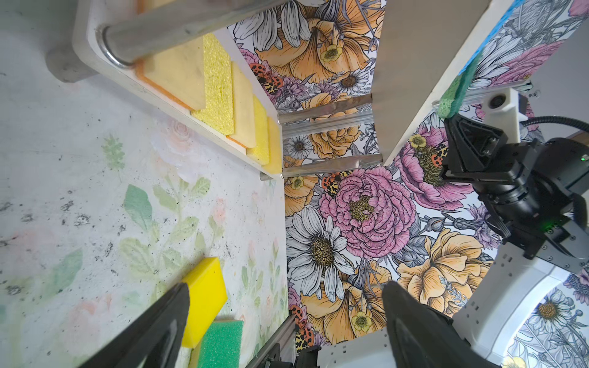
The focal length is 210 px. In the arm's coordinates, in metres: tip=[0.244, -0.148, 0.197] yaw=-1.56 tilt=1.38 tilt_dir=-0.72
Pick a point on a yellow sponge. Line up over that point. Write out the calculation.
Yellow sponge: pixel (205, 281)
Spot straight below the gripper: (19, 282)
Gap right in the image ≈ 0.176 m
Gap up in the image ≈ -0.013 m
Image right, in the arm's axes = (cos(yaw), sin(yaw)) = (cos(-1.56), sin(-1.56)) = (0.011, -1.000)
Image up, in the arm's axes = (-sin(yaw), cos(yaw)) = (1.000, 0.011)
Move = gap right · image right + gap up · image up = 0.176 · (0.011, -1.000) + (-0.013) · (1.000, 0.011) = (-0.011, -0.176) m
Target = tip + move = (0.244, -0.148) + (-0.011, -0.176) = (0.233, -0.324) m
Distance to move = √((-0.011)² + (-0.176)²) = 0.176 m
Lined up already (within 0.02 m)? 0.176 ≥ 0.02, so no
